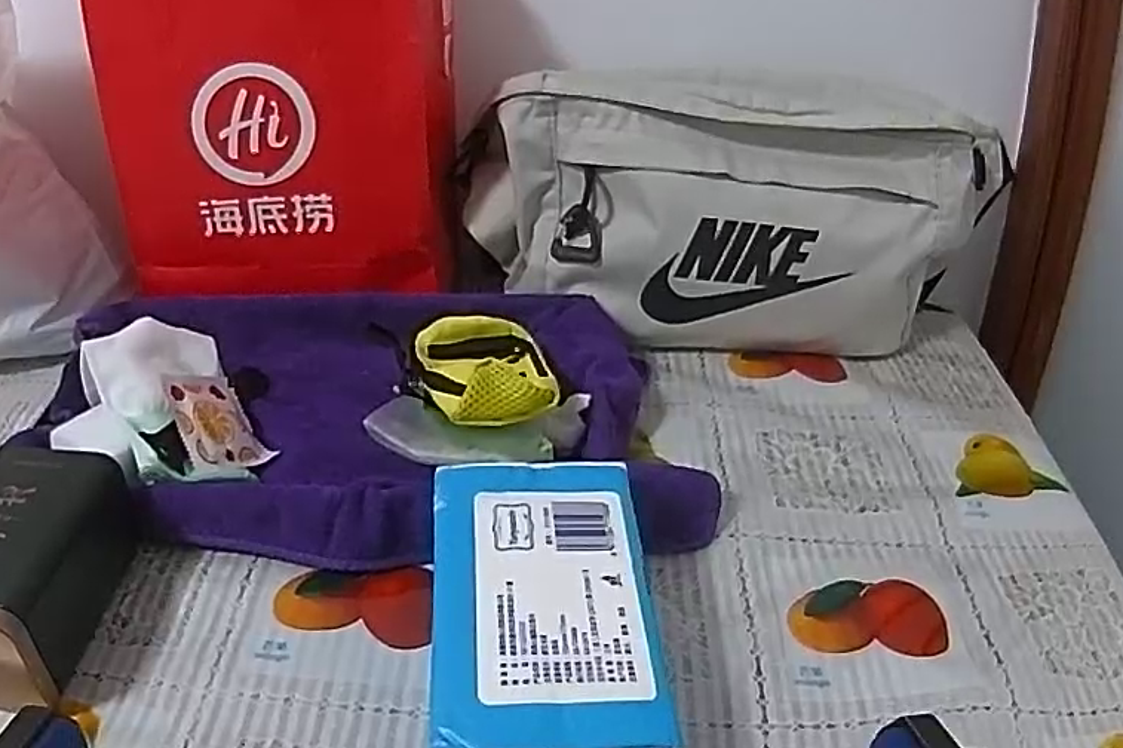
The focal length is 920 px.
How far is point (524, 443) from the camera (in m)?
0.469
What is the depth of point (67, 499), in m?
0.399
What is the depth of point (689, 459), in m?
0.517
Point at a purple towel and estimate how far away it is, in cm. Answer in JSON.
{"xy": [340, 499], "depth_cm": 43.4}
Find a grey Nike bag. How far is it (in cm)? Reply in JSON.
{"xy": [720, 211], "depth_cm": 55.5}
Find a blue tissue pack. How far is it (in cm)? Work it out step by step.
Pixel: (546, 667)
Edge pixels: (431, 646), (657, 642)
Size in pixels = sqrt((657 - 431)**2 + (646 - 642)**2) = 226 px
Real size ~ 8.4 cm
Depth = focal length * real size / size in pixels = 920 * 8.4 / 226 = 34.2 cm
